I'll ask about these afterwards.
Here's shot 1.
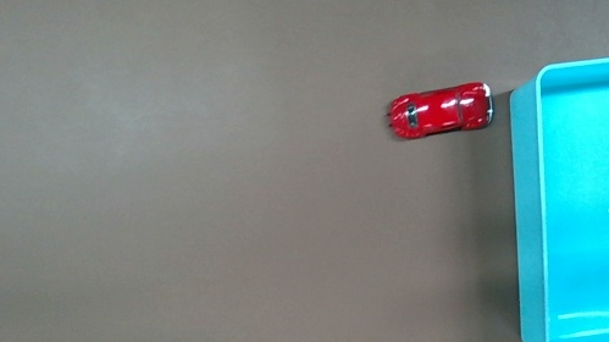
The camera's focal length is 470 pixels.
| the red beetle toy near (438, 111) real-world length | 10.7 cm. |
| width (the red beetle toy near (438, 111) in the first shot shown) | 4.2 cm. |
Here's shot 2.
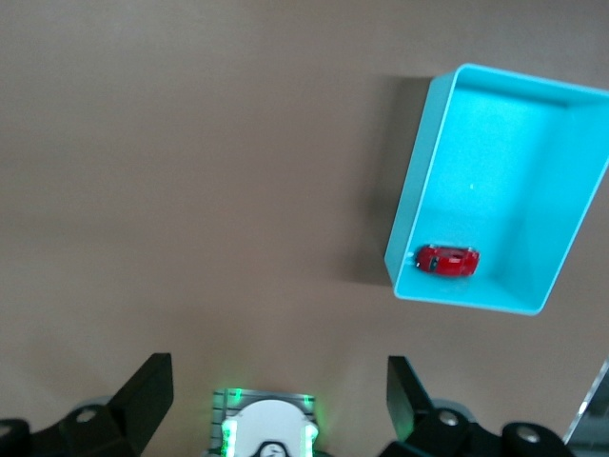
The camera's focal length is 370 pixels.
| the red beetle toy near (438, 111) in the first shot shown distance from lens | 47.7 cm. |
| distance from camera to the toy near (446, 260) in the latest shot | 57.4 cm. |
